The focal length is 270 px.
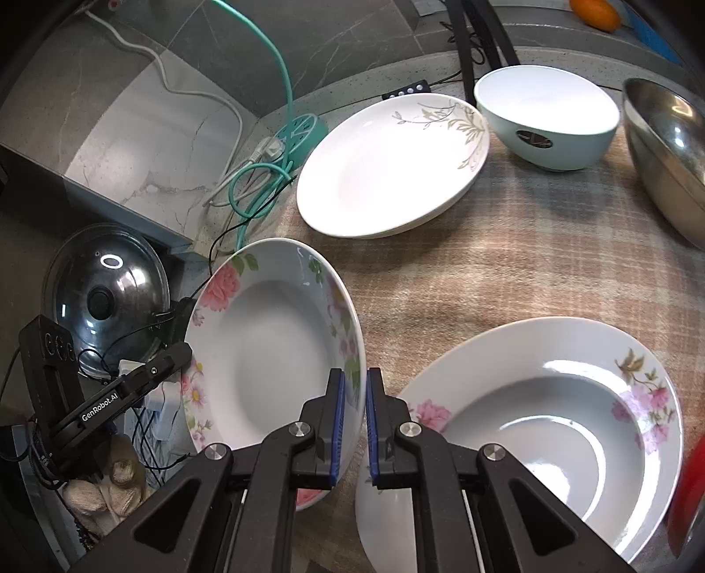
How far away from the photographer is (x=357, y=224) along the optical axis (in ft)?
0.649

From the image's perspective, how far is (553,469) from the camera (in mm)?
96

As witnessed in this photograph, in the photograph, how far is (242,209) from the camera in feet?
1.389

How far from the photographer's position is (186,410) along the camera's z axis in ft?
0.565

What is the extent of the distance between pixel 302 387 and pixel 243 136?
1.642ft

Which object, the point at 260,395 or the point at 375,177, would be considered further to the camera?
the point at 375,177

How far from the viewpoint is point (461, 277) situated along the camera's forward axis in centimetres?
16.7

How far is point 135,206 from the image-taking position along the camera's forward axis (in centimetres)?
29.3

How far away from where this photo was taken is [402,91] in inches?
11.15

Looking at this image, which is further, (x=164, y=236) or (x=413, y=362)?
(x=164, y=236)

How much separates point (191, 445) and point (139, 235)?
0.408m

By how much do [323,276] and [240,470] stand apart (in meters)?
0.097

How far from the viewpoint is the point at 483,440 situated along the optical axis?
12.5cm

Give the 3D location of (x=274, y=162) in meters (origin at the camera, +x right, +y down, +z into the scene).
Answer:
(-0.119, -0.216, 0.356)

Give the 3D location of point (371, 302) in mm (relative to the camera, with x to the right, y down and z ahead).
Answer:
(13, -3, 199)

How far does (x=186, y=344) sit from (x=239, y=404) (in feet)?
0.217

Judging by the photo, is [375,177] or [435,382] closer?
[435,382]

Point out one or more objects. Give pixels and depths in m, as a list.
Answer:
- beige plaid cloth (507, 273): 0.151 m
